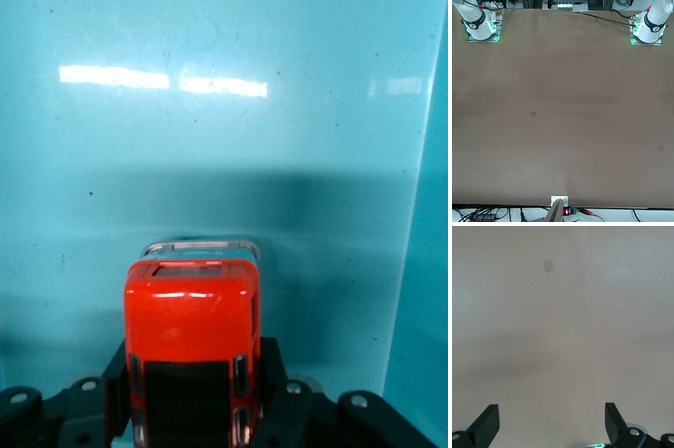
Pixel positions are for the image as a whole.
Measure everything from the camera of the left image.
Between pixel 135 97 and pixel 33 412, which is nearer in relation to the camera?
pixel 33 412

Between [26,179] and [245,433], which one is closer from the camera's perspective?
[245,433]

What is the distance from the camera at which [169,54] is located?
168 mm

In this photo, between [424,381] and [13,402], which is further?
[424,381]

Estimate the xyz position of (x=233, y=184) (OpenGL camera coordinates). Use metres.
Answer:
(0.005, 0.020, -0.181)

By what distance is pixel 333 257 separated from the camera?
18.9 centimetres

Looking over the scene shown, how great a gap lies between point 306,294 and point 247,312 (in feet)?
0.26

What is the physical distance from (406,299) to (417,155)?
7.5 centimetres

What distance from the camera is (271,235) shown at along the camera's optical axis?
186 millimetres

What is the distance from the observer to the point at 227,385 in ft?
0.41

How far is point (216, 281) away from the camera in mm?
122

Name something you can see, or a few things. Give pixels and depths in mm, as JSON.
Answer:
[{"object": "bus", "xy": [191, 322], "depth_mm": 121}]

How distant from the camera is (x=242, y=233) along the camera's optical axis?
18.6 cm

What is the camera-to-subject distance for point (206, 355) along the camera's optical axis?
0.12 m

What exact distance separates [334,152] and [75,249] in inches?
5.53

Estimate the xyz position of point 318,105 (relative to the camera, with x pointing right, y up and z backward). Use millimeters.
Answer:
(46, 57, -173)

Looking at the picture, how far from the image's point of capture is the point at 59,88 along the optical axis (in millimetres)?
170

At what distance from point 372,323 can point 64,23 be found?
216 millimetres
